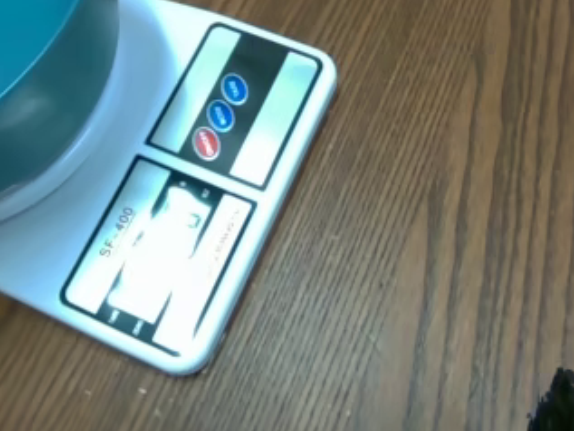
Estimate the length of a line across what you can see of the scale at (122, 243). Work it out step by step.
Real size ≈ 15.0 cm
Edge pixels: (32, 306), (172, 2)
Apparent size = sqrt((172 - 32)^2 + (306 - 2)^2) = 335 px
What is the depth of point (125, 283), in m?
0.230
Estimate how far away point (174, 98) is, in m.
0.257
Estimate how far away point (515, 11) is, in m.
0.277
